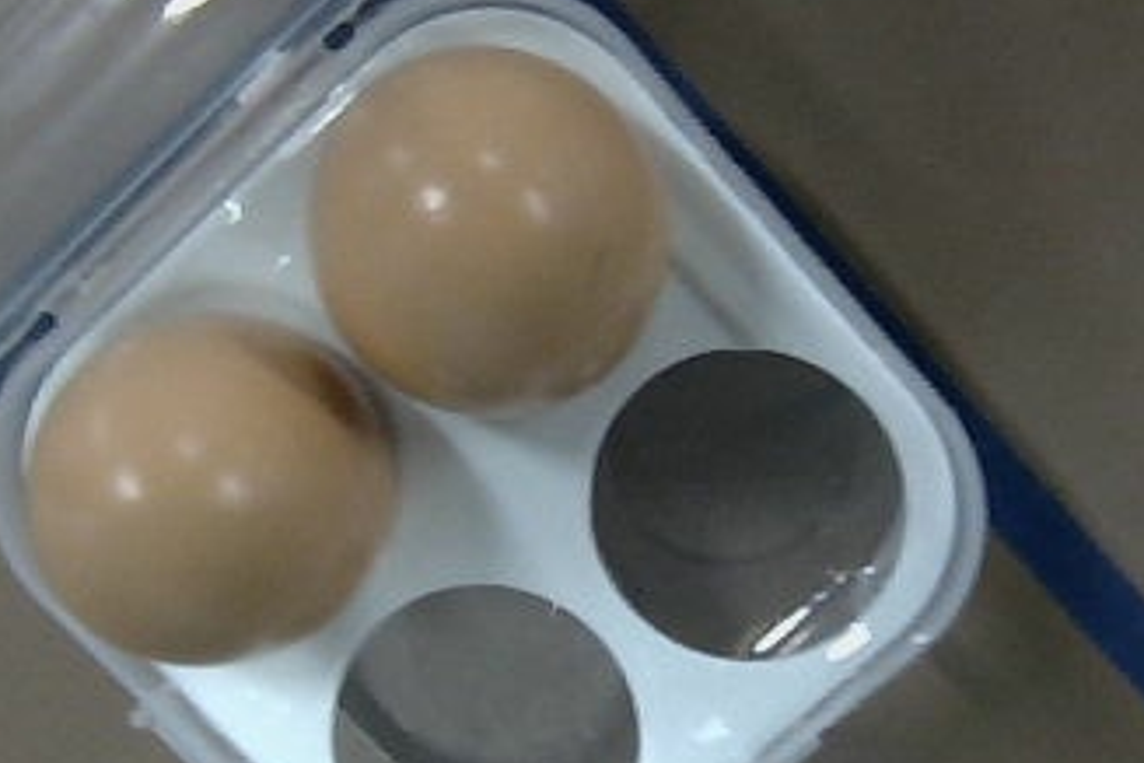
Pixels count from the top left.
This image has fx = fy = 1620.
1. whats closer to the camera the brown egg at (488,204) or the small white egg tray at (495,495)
The brown egg sits closer.
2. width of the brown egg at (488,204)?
roughly 4.0 cm
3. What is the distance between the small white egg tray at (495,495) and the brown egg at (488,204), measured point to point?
I get 4.9 cm.
